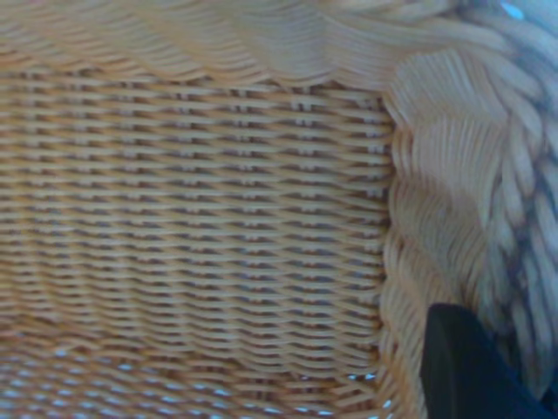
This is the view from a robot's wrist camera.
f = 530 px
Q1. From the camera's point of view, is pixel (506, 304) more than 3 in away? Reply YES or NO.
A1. YES

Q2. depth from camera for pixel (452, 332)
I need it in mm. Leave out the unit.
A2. 109

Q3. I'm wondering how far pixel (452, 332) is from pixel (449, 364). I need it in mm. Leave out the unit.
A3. 12

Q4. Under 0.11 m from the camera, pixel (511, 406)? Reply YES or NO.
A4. YES

